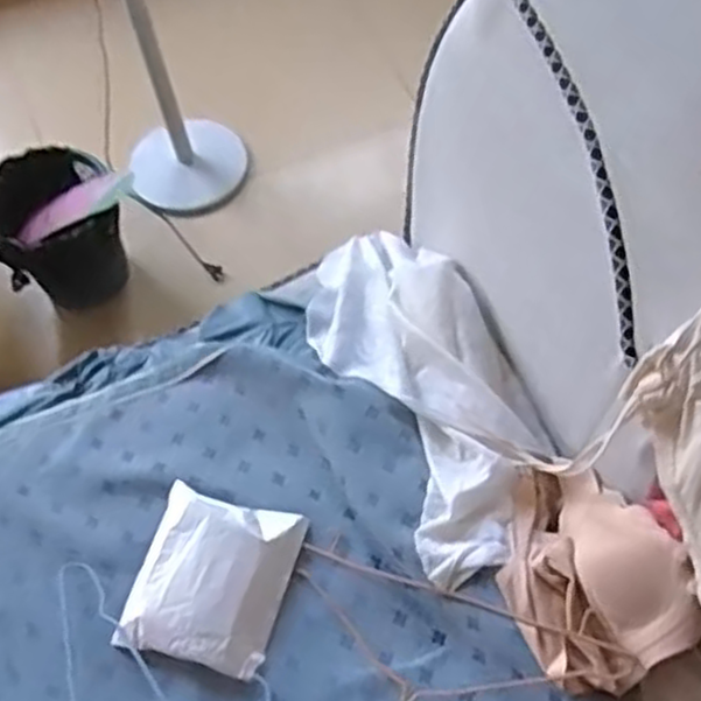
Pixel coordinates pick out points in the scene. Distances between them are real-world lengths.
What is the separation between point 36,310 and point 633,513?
1.339 metres

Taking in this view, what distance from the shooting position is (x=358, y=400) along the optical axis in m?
1.008

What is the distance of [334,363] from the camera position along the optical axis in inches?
43.39

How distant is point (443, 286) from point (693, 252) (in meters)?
0.389

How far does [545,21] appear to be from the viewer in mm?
899

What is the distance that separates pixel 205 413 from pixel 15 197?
2.754 ft

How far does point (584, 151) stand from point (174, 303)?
46.28 inches

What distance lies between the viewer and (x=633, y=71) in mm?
828

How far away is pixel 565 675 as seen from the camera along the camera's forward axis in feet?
2.673

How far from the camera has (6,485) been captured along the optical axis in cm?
104.5

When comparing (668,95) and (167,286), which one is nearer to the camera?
(668,95)

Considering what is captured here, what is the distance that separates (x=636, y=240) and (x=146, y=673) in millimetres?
674

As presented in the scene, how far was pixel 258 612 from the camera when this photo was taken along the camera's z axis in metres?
0.922

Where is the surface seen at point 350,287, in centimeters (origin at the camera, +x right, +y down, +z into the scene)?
(0.1, -8.0, 116.3)

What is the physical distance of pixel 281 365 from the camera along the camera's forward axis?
1075mm

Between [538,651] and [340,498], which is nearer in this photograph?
[538,651]

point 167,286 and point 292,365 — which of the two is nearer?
point 292,365

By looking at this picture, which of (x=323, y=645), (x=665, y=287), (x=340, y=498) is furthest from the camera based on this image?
(x=340, y=498)

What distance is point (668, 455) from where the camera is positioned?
0.775 metres

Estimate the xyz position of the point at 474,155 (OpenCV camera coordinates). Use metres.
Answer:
(0.146, -0.225, 1.042)

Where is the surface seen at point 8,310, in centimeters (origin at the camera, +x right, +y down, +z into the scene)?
(-67.5, -7.2, 177.1)

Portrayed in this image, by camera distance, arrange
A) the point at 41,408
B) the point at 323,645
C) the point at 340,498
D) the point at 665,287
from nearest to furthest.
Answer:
the point at 665,287, the point at 323,645, the point at 340,498, the point at 41,408

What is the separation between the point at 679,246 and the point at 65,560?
0.733m
